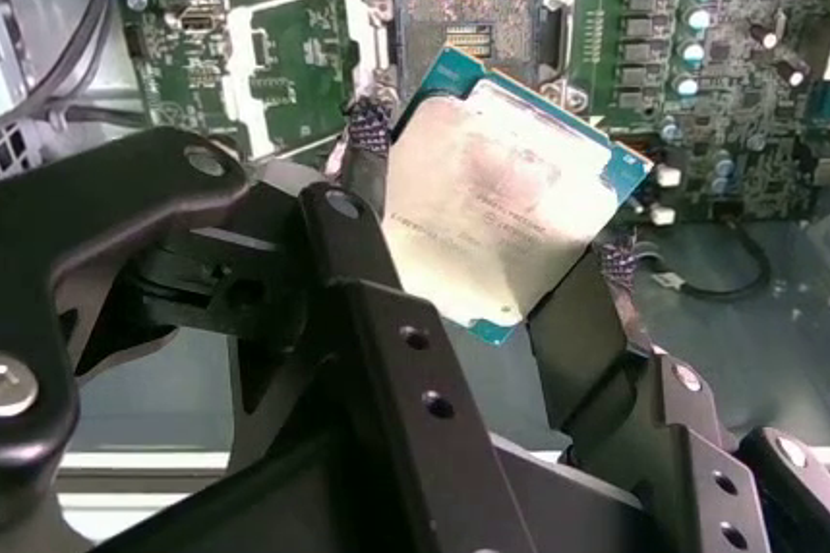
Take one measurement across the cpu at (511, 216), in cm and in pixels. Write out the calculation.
Actual size ≈ 4.1 cm
Endpoints: (392, 145), (578, 256)
Apparent size = √((578 − 392)² + (256 − 145)²) = 217 px
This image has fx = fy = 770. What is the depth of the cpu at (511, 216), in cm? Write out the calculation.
Distance = focal length × actual size ÷ apparent size = 770 × 4.1 ÷ 217 = 14.5 cm
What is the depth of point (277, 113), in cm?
33.8
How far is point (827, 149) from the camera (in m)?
0.326
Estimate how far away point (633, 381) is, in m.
0.118
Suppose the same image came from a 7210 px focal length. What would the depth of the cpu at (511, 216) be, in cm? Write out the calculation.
Distance = focal length × actual size ÷ apparent size = 7210 × 4.1 ÷ 217 = 136.2 cm
